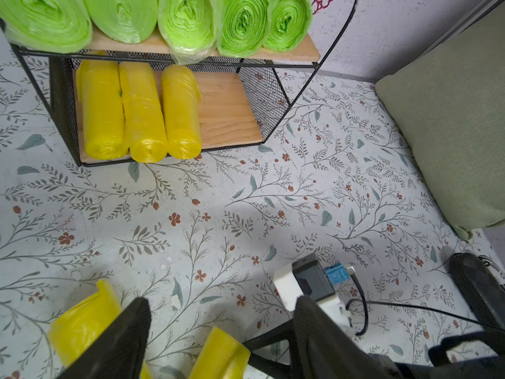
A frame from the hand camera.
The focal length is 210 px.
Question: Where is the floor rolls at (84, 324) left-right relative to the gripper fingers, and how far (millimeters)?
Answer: 125mm left

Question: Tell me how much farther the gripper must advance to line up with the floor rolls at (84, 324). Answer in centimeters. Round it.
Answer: 5cm

